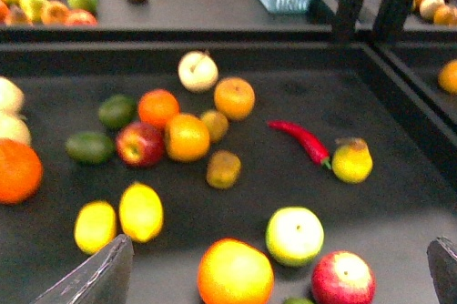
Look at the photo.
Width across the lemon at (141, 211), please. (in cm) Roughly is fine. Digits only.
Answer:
6
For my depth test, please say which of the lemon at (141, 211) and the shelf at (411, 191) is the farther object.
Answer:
shelf
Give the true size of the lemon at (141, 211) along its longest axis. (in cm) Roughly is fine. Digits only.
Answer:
9
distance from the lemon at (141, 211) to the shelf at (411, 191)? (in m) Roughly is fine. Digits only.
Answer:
0.50
